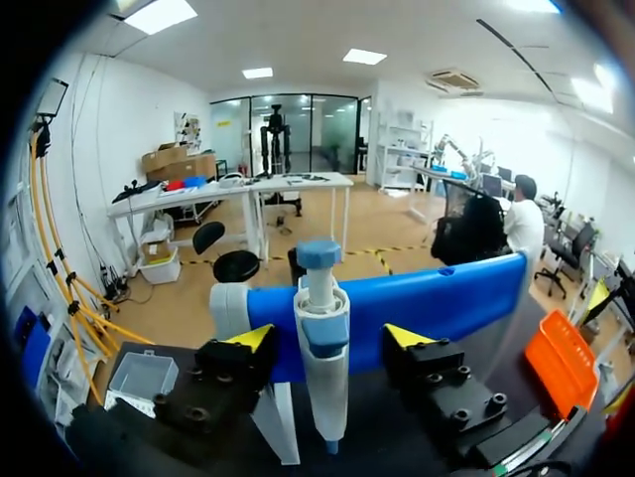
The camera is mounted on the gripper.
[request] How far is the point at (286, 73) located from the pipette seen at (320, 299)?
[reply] Approximately 496 centimeters.
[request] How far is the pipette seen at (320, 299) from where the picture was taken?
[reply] It's roughly 9 centimeters from the lens.
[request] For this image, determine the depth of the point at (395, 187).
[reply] Estimated at 432 centimeters.
